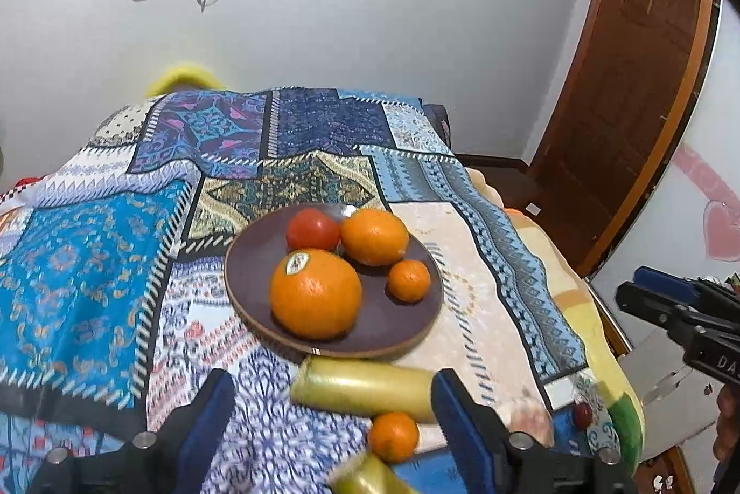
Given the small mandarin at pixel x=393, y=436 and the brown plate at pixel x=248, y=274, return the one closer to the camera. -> small mandarin
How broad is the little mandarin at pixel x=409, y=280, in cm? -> 3.9
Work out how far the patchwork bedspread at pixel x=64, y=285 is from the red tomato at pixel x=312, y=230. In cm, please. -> 23.4
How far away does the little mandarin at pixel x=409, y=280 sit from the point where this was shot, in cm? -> 27.2
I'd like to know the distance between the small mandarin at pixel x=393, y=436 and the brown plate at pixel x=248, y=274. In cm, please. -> 17.2
